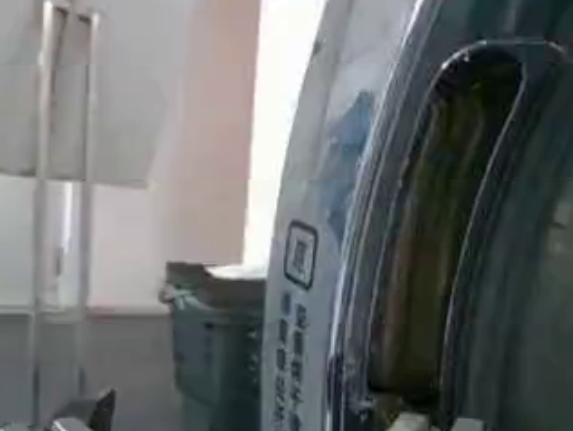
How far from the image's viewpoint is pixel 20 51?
124.2 cm

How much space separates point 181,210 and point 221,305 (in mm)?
2066

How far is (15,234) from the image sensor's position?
3.002 meters

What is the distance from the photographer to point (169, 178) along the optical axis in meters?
3.378

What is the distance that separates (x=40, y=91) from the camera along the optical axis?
1259mm

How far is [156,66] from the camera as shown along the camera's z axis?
1.514 meters

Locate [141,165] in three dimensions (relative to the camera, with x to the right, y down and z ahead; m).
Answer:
(-0.385, -0.132, 1.567)

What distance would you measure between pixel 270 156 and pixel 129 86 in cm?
60.0

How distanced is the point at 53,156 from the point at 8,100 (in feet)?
0.532

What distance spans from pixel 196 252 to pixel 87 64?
2203 mm

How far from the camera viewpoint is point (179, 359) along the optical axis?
166.6 centimetres

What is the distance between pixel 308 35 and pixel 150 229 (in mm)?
1838

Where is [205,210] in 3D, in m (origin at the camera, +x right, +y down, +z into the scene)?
(-0.483, -0.025, 3.504)

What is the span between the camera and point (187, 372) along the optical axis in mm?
1630

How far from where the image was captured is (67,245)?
3043mm

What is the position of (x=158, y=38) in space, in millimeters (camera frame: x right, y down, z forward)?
(-322, -436, 1494)

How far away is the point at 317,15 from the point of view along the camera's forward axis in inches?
69.95

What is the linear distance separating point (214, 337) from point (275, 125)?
768 millimetres
